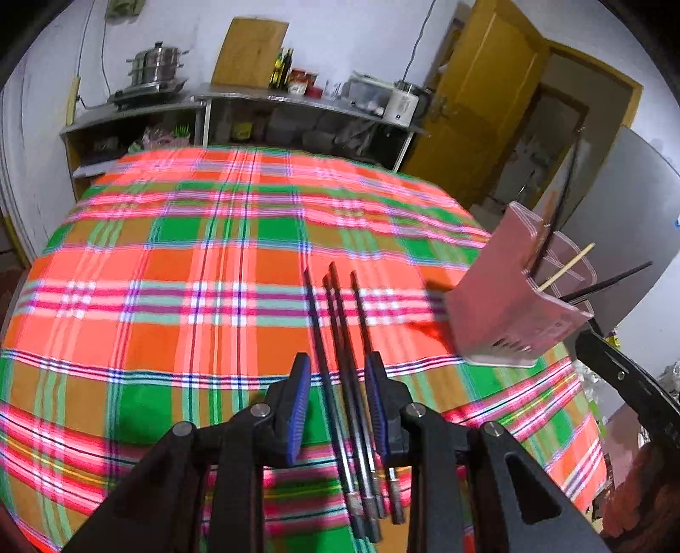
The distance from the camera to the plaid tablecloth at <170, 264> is 20.7 cm.
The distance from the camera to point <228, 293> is 20.9 cm.
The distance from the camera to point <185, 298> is 19.2 cm.
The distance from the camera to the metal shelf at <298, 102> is 88.6 cm.
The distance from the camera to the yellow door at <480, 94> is 105.8 cm.
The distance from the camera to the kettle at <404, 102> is 98.9 cm.
